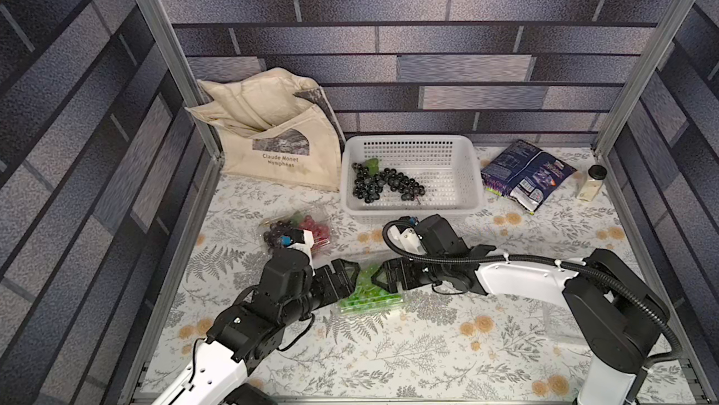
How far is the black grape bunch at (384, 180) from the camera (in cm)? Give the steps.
Endpoints: (352, 180), (415, 180)
True size ~ 17.6 cm
Apparent size = 415 - 352 = 63 px
Focal length ~ 400 px
Depth = focal length * true size / apparent size = 400 * 17.6 / 63 = 111.7 cm
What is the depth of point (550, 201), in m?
1.108
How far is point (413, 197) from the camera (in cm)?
109.1
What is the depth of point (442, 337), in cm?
87.5
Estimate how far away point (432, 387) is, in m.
0.812
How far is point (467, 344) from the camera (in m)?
0.866
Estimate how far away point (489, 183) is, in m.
1.115
